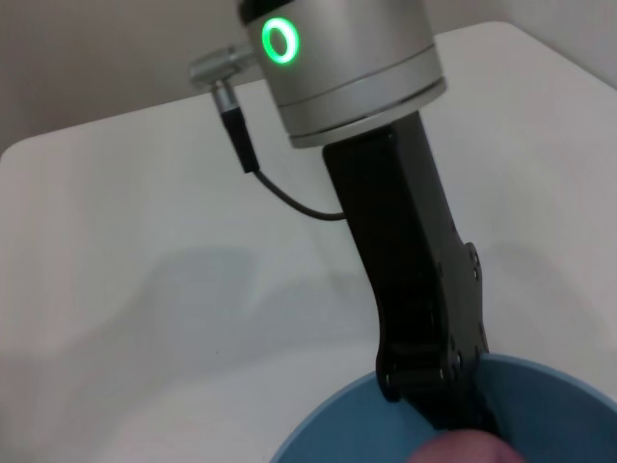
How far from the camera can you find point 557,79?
0.579m

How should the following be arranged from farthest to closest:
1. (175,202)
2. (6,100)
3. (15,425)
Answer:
(6,100)
(175,202)
(15,425)

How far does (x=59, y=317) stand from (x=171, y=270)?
0.282ft

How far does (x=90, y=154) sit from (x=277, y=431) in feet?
1.215

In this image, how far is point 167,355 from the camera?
0.398 m

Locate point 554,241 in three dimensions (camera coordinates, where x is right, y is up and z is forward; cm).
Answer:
(17.2, -0.6, 42.3)

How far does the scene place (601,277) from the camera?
395mm

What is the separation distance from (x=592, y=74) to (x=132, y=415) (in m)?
0.513

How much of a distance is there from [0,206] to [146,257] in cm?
17.3

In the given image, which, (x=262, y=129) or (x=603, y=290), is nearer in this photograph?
(x=603, y=290)

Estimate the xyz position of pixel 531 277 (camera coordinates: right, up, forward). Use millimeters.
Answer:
(148, -30, 402)

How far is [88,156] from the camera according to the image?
0.585m

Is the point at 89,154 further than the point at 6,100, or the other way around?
the point at 6,100

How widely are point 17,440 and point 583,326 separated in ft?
1.172

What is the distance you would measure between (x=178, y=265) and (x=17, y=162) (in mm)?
251

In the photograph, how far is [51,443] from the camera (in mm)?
359

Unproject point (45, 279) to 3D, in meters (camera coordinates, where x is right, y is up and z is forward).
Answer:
(-0.212, -0.037, 0.465)

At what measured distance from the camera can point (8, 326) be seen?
0.432 meters

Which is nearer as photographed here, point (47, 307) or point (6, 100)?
point (47, 307)

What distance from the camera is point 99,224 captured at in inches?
19.97

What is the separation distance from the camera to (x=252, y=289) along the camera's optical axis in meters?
0.430

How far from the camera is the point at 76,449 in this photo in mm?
354

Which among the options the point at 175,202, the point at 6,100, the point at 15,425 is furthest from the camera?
the point at 6,100
